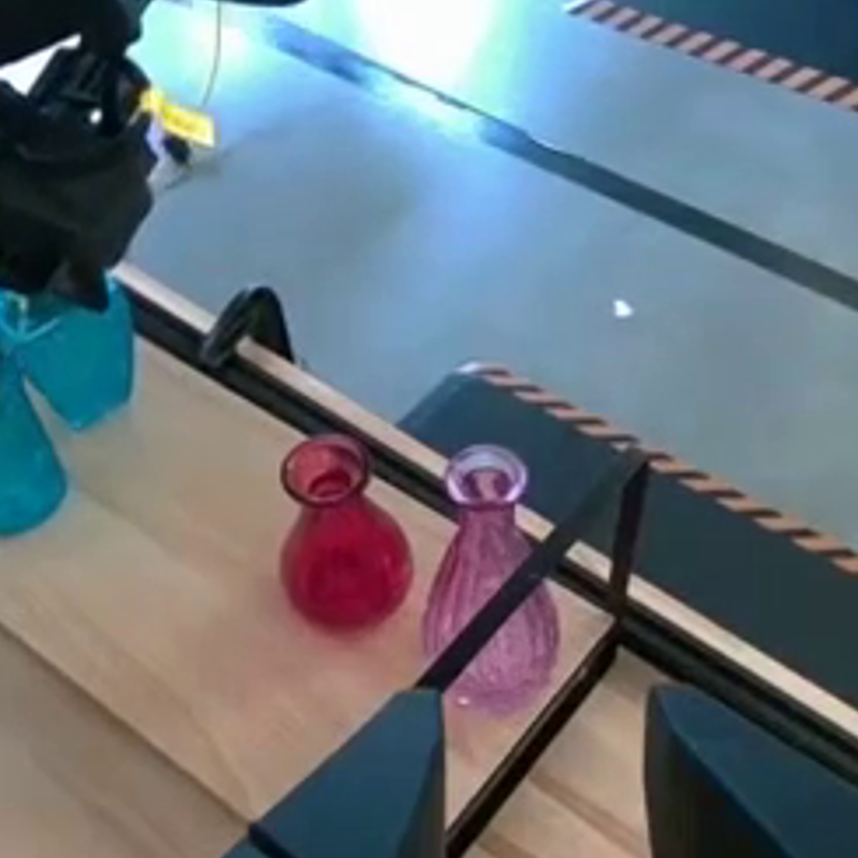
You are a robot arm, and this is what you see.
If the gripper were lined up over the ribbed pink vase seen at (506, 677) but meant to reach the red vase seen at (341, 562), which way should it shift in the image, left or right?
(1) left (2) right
(1) left

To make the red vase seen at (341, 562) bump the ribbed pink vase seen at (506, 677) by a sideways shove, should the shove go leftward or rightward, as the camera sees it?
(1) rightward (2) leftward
(1) rightward

